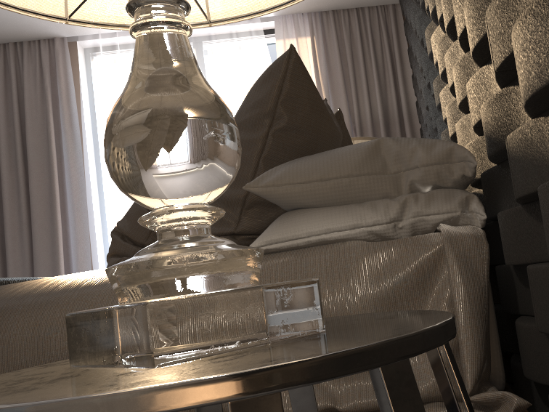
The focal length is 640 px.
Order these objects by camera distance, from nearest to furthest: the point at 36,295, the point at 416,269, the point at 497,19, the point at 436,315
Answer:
the point at 436,315 < the point at 497,19 < the point at 416,269 < the point at 36,295

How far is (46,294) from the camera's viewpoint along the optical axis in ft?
4.41

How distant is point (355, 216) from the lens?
124 centimetres

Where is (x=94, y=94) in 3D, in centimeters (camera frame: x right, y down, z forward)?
(-127, -80, 484)

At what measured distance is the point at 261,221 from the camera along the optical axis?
5.31 feet

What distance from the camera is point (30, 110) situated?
479cm

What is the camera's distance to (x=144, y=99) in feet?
1.91

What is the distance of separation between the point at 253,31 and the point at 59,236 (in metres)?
2.01

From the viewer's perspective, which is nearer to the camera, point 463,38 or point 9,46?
point 463,38

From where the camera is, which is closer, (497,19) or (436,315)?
(436,315)

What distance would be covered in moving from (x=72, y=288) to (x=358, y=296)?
590mm

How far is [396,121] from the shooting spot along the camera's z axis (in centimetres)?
463

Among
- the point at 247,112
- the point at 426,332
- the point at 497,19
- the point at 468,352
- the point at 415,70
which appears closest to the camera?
the point at 426,332

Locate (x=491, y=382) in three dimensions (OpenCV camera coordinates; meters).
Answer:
(0.39, 0.32, 1.10)

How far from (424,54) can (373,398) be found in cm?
216

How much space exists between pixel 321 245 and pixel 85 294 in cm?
46

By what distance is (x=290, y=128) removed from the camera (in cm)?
161

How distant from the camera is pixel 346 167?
1.30m

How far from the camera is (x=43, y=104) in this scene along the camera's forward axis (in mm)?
4822

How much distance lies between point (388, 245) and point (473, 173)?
0.23 metres

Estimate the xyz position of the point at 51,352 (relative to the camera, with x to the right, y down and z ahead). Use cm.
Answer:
(-40, 27, 124)

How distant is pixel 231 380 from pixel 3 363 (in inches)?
39.9

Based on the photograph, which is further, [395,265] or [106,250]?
[106,250]
